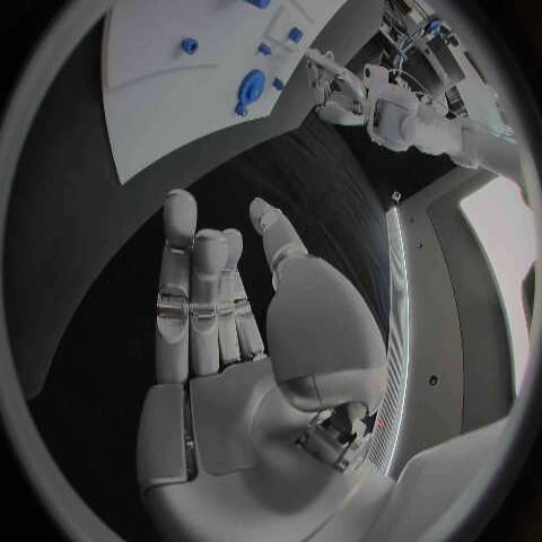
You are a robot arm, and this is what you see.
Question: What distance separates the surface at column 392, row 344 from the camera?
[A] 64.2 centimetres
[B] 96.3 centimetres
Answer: [B]

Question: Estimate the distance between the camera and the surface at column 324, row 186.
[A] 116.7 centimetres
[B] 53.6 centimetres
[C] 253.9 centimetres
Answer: [A]

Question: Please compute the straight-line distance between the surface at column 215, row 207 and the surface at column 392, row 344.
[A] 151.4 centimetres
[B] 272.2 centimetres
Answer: [A]

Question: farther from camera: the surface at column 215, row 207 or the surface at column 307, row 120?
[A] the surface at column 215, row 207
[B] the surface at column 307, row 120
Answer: [B]

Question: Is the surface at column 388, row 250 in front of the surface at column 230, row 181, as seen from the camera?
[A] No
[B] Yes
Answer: [A]

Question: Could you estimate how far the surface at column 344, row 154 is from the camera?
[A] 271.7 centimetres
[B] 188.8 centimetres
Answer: [B]

